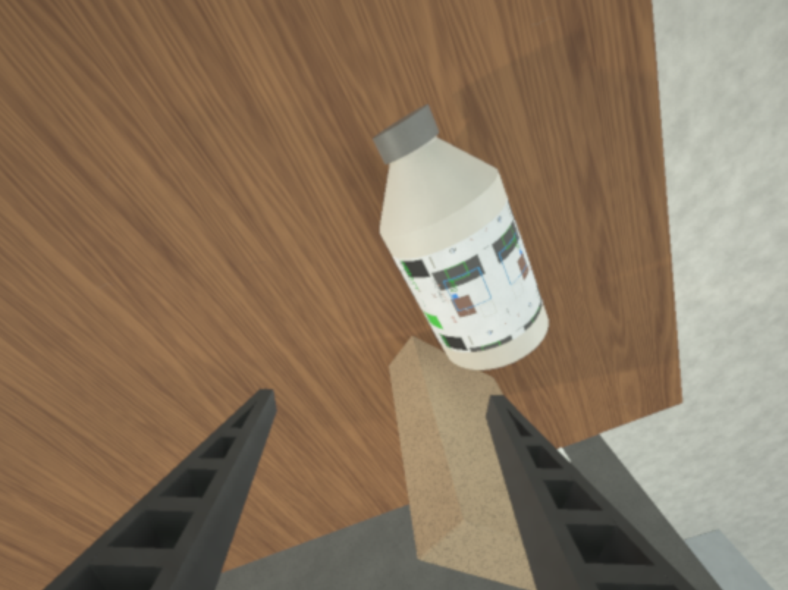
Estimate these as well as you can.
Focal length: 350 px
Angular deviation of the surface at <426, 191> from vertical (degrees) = 51 deg
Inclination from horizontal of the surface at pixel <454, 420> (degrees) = 90 deg
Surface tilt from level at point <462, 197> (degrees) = 40 deg
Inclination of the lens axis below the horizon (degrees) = 64 deg
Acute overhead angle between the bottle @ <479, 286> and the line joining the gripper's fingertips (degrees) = 60 deg
